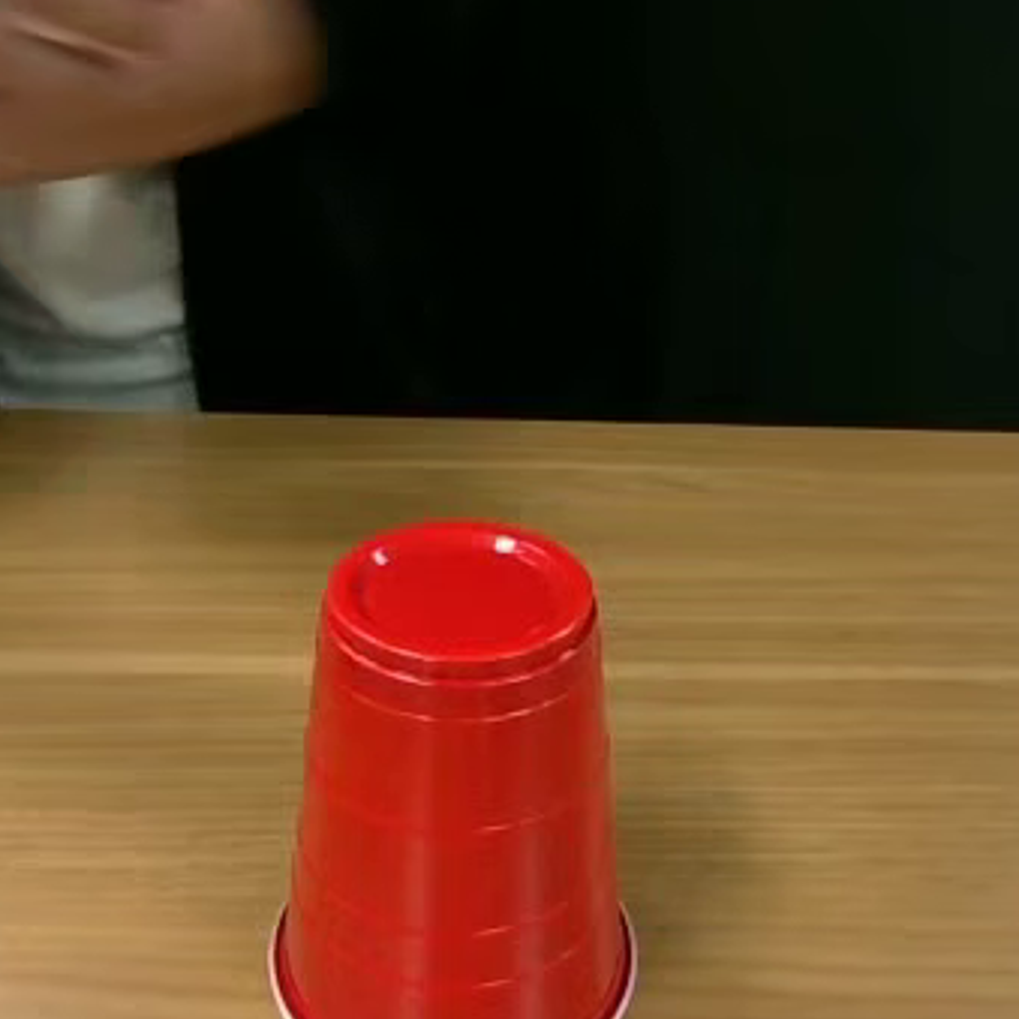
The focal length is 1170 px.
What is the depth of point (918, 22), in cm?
74.3
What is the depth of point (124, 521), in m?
0.526
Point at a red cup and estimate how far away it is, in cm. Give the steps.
Position in the image: (449, 942)
Opposite edges: (302, 813), (611, 813)
Span in pixels = 611 - 302 = 309 px
True span ≈ 7.3 cm
Depth = focal length * true span / span in pixels = 1170 * 7.3 / 309 = 27.6 cm
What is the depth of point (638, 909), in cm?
33.1
